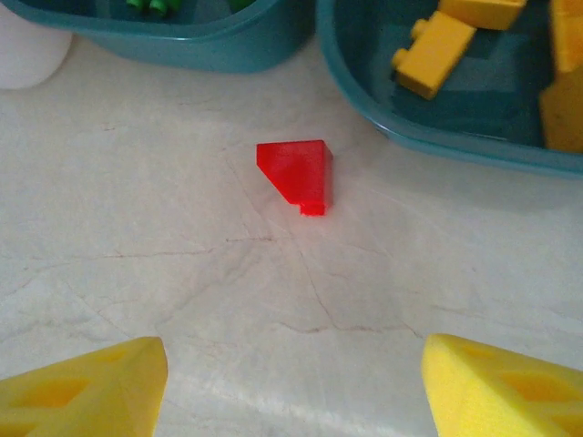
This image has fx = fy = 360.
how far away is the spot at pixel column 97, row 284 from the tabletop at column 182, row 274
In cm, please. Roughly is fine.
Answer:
approx. 6 centimetres
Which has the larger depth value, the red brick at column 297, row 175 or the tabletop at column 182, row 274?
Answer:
the tabletop
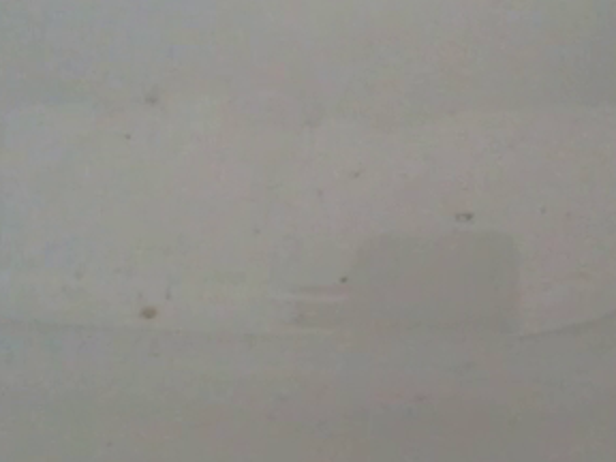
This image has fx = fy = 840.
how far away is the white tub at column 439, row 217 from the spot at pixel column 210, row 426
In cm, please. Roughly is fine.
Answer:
approx. 4 centimetres
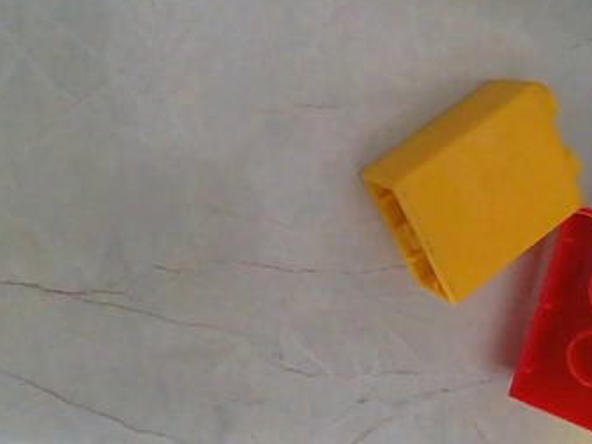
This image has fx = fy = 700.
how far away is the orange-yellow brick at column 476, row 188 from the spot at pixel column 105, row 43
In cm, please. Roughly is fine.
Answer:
approx. 8 centimetres
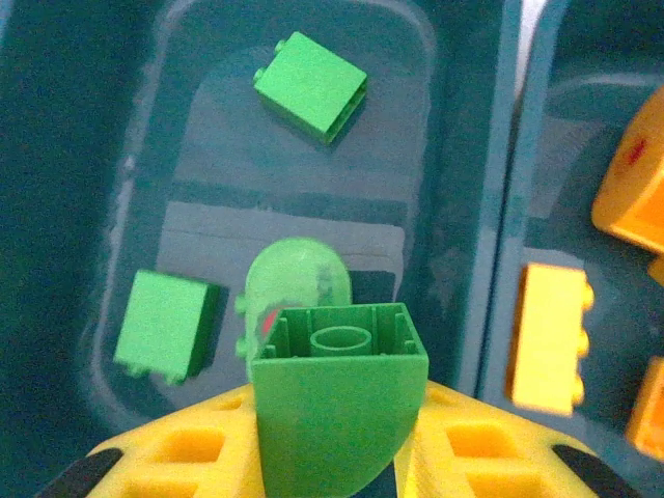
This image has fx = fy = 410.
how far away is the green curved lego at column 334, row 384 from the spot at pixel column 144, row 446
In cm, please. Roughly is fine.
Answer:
approx. 3 centimetres
